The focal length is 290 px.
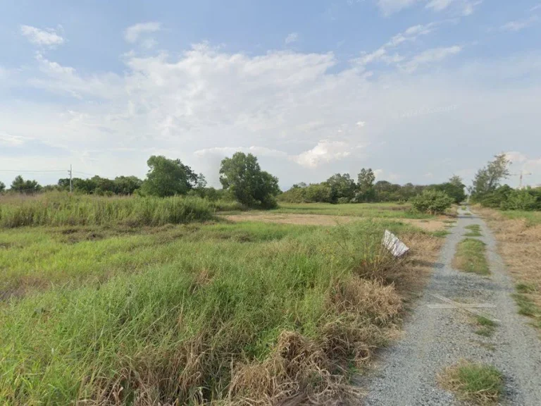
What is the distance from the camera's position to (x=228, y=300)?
310 cm

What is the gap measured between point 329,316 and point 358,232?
2923 millimetres

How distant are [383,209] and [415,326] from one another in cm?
3242

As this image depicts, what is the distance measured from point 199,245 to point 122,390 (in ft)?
17.2

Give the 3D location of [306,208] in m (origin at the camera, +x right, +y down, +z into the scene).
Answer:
(4.86, 0.80, 38.94)

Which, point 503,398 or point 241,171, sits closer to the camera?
point 503,398

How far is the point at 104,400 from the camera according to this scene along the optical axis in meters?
1.74

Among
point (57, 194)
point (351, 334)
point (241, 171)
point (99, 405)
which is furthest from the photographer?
point (241, 171)

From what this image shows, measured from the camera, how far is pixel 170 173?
34.2m

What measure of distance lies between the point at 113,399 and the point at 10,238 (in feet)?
29.8

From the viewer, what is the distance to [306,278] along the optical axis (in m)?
4.04

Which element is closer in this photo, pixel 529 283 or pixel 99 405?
pixel 99 405

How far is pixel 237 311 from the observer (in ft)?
9.36

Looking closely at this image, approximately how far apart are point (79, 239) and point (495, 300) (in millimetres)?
10210

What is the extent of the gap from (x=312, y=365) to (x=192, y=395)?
98cm

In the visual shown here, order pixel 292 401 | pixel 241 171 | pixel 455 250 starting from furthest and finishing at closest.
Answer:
pixel 241 171, pixel 455 250, pixel 292 401

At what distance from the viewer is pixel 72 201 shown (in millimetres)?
13203

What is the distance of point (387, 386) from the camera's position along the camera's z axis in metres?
2.46

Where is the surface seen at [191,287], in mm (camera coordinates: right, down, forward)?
(-888, 943, 3254)

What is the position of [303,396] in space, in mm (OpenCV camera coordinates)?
(249, 1438, 2160)

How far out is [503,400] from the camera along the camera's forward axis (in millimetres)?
2279

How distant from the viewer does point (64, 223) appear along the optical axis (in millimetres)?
11562

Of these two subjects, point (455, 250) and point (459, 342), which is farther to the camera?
point (455, 250)
